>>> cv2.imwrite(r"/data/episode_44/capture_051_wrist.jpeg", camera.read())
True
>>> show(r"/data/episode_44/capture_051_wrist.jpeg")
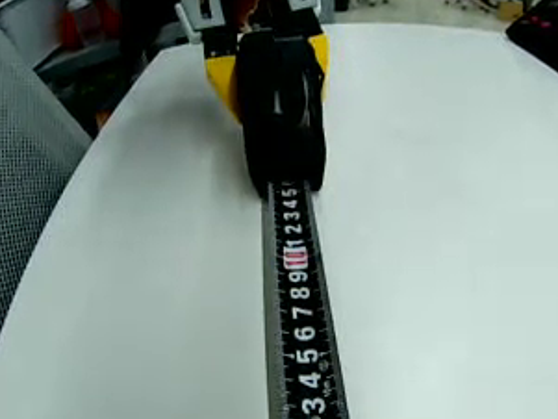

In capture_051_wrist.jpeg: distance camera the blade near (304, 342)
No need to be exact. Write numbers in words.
One hundred thirty-nine millimetres
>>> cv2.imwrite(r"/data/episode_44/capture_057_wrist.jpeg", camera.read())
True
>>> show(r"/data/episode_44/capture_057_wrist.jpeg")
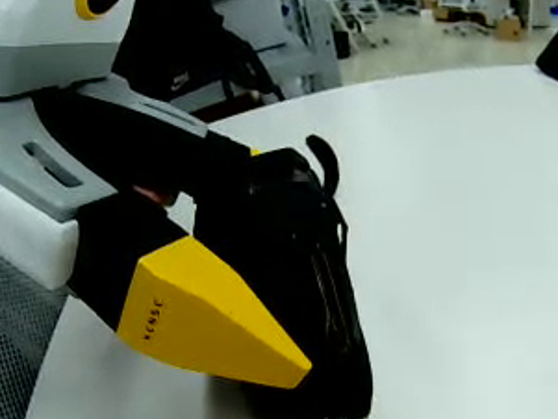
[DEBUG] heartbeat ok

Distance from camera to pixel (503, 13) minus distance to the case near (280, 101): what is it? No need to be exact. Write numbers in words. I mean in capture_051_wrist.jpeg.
Two thousand nine hundred twenty-nine millimetres
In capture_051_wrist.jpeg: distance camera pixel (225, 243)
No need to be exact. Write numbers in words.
Two hundred one millimetres
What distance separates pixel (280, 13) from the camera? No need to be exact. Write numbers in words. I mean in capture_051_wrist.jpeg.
Two hundred fifty-four millimetres
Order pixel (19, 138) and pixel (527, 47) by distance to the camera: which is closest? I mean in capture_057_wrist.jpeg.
Pixel (19, 138)
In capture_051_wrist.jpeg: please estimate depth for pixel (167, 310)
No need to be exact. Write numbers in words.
One hundred seventy-two millimetres
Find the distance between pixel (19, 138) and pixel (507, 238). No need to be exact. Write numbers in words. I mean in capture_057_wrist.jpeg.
Two hundred twenty-four millimetres
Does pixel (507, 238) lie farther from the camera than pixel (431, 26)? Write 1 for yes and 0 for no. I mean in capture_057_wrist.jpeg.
0
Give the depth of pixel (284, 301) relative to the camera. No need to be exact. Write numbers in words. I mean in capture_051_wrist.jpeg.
One hundred fifty-four millimetres
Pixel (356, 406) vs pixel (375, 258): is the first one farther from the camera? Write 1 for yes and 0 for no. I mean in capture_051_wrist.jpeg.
0
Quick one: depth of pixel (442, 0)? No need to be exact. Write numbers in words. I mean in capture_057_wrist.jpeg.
Three thousand four hundred seventy-six millimetres
